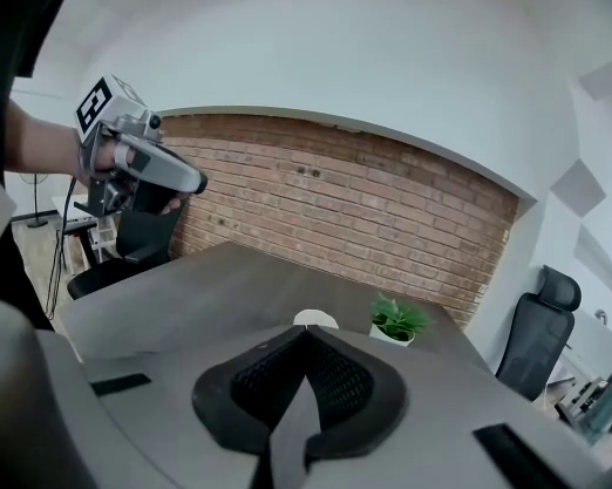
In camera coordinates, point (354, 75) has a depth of 51.9 cm.
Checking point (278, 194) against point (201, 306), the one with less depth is point (201, 306).
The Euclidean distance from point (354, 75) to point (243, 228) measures 87.5 cm.
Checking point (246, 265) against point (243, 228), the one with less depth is point (246, 265).
